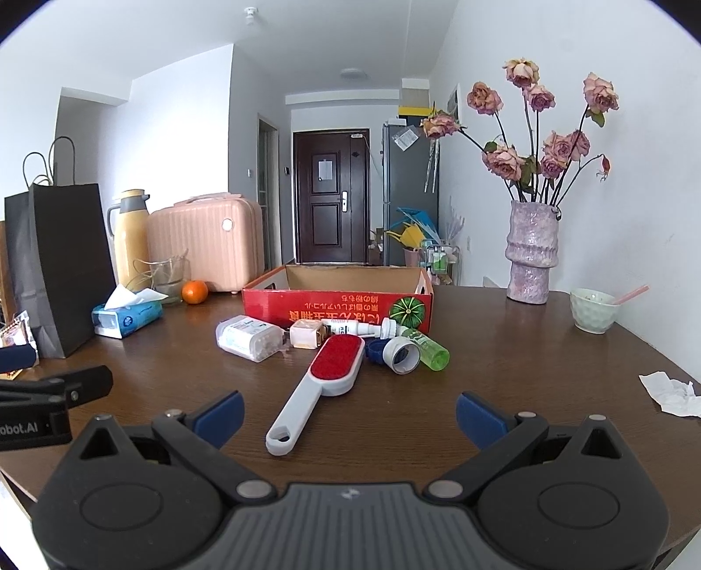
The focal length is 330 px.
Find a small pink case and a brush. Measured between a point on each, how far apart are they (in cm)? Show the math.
Small pink case: at (307, 334), depth ~ 49.5 cm
Brush: at (322, 382), depth ~ 36.6 cm
Gap in the image plane ~ 5.8 cm
Depth gap = 49.5 - 36.6 = 12.9 cm
Straight-line distance = sqrt(gap in the image plane**2 + depth gap**2) = sqrt(5.8**2 + 12.9**2) = 14.1 cm
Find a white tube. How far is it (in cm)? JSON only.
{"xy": [351, 327], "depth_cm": 52.8}
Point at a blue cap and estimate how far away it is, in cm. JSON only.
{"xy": [376, 351], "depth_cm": 44.3}
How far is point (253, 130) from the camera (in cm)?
317.9
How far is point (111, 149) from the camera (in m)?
2.635
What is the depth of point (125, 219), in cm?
74.6
